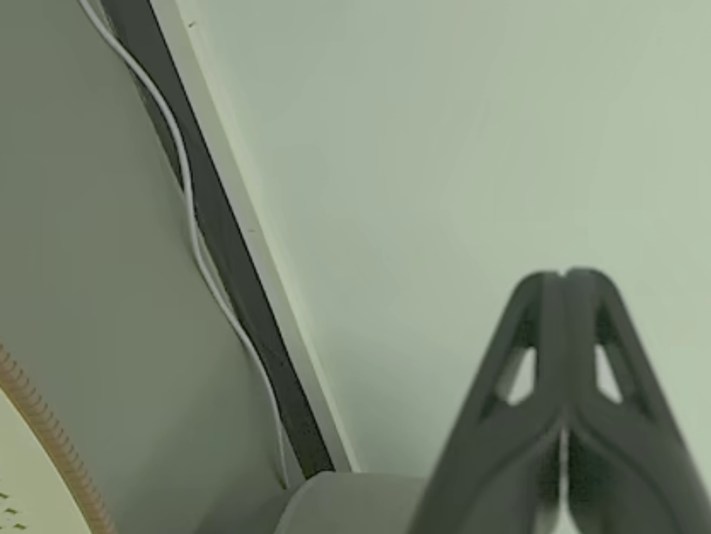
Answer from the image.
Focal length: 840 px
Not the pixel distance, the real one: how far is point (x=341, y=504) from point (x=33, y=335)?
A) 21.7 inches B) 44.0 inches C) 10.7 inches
C) 10.7 inches
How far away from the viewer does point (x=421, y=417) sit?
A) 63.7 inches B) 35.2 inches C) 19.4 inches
B) 35.2 inches
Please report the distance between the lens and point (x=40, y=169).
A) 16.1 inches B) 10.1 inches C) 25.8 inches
C) 25.8 inches
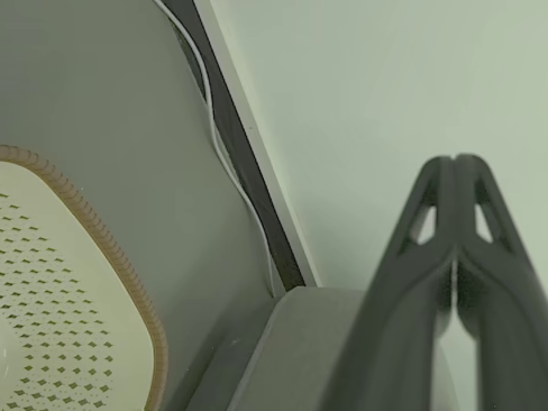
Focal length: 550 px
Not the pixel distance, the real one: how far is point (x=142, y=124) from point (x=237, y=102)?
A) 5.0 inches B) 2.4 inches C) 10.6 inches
A) 5.0 inches
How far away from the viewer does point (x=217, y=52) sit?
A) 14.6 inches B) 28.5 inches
B) 28.5 inches
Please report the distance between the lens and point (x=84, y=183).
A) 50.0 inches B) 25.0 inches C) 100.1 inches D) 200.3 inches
B) 25.0 inches
